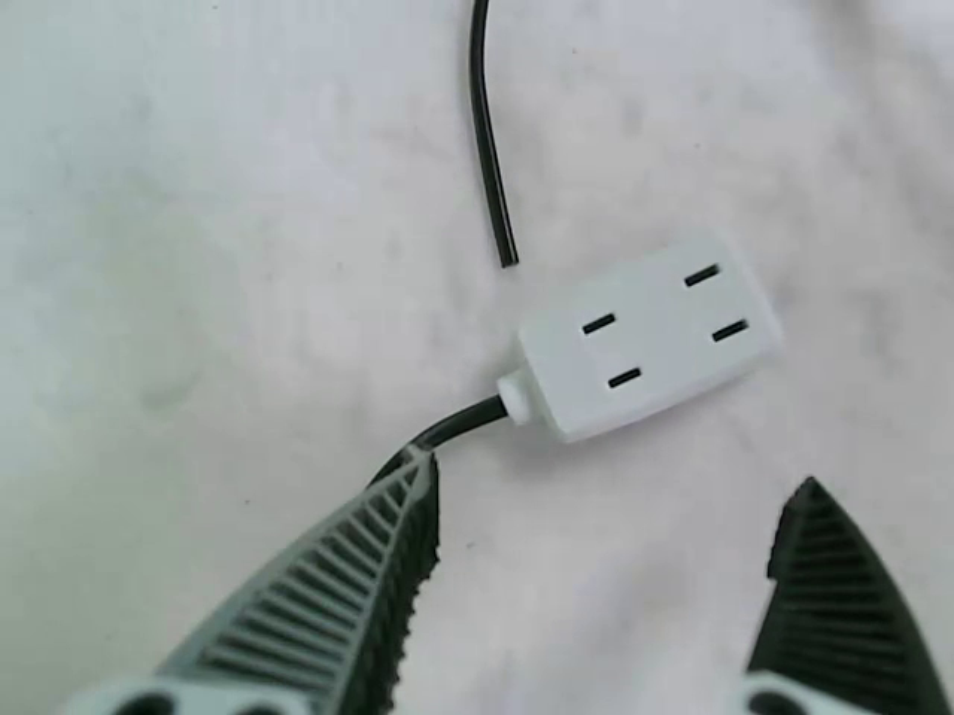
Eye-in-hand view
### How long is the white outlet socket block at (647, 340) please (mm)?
46 millimetres.

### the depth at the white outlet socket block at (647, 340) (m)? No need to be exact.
0.13 metres.

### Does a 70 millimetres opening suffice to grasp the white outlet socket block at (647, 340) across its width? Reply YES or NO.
YES.

